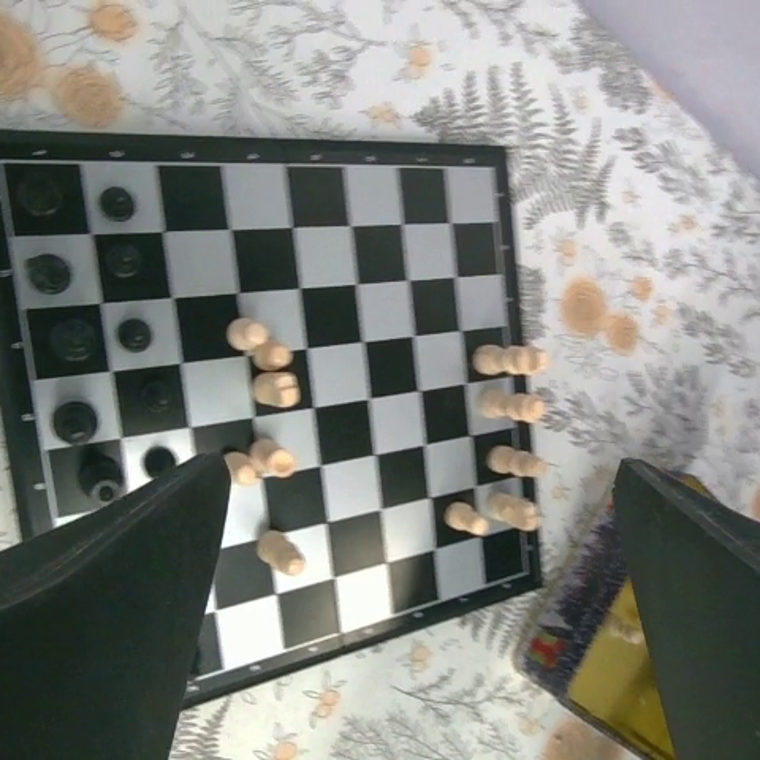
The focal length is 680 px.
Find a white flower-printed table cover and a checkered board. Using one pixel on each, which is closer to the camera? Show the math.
White flower-printed table cover: pixel (684, 292), depth: about 51.9 cm
Checkered board: pixel (339, 241), depth: about 36.6 cm
Compare the depths: 36.6 < 51.9
Closer to the camera: checkered board
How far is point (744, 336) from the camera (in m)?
0.56
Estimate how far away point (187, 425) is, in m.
0.33
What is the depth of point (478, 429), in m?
0.41
